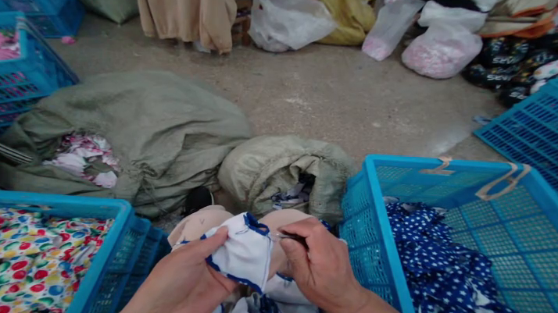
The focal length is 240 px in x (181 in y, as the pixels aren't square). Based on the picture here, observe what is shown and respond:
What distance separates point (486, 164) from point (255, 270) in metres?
0.784

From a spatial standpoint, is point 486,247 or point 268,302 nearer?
point 268,302

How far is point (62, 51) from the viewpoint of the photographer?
148.8 cm

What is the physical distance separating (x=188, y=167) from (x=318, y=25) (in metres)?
1.489

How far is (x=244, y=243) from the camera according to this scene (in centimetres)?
22.9

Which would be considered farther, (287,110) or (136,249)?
(287,110)

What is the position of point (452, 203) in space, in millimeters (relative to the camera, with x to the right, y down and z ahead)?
(650, 235, 921)

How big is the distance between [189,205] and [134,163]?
269mm

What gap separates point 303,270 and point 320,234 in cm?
5.3

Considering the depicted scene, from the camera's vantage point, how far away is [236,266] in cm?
22.4

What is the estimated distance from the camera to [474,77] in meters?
1.868

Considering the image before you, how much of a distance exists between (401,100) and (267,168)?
1.278 m

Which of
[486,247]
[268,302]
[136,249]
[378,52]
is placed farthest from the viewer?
[378,52]

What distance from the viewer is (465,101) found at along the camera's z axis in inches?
68.20

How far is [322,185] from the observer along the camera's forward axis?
697mm

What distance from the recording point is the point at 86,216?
55.4cm

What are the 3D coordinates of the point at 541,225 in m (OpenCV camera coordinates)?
(0.700, 0.245, 0.655)

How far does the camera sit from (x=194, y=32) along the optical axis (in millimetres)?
1439

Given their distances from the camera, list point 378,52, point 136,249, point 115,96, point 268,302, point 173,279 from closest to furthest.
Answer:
point 173,279 < point 268,302 < point 136,249 < point 115,96 < point 378,52

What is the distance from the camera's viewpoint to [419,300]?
0.541 meters

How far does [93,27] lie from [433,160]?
2.228 meters

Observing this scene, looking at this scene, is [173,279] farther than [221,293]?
No

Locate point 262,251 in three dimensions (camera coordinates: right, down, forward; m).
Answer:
(-0.016, 0.120, 0.220)
